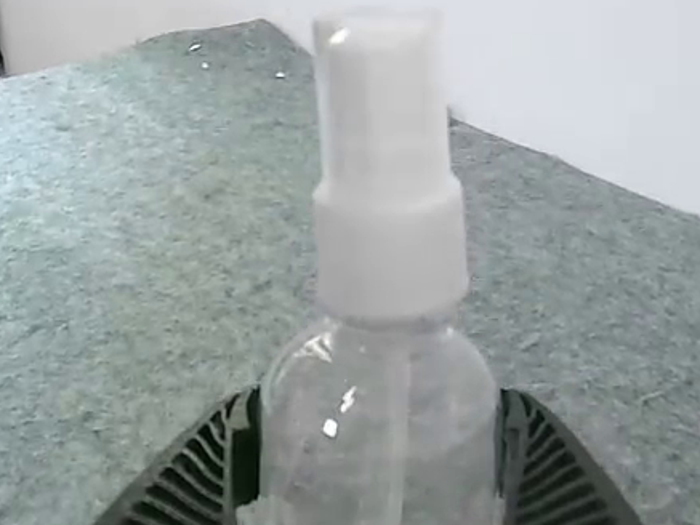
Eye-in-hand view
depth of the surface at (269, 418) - 4.6 inches
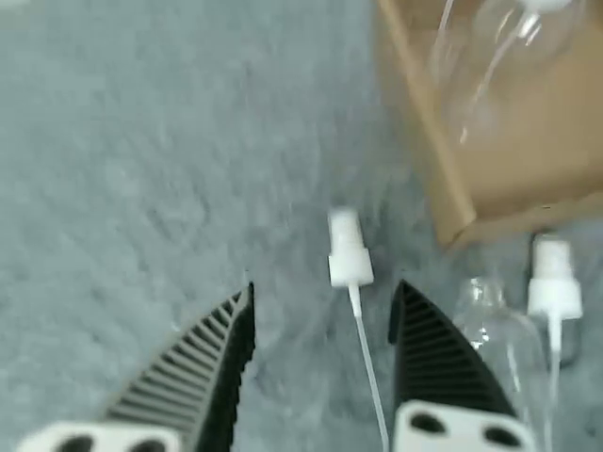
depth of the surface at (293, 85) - 10.5 inches
